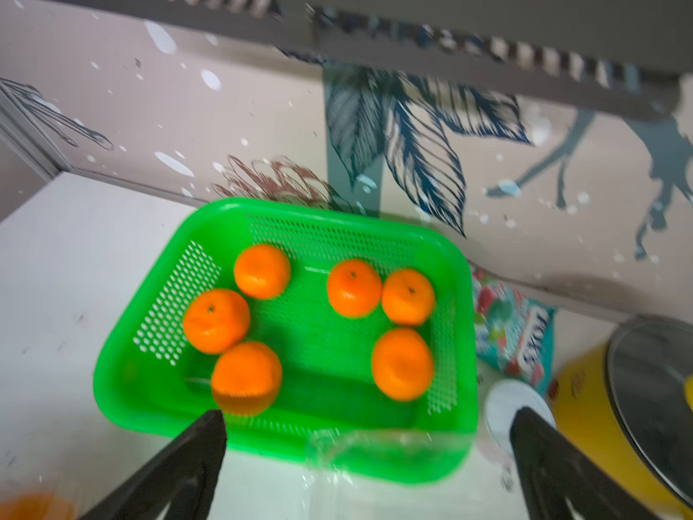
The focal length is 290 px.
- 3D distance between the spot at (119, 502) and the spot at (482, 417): 33.5 cm
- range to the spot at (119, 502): 6.5 cm
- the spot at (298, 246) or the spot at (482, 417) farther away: the spot at (298, 246)
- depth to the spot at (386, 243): 40.3 cm
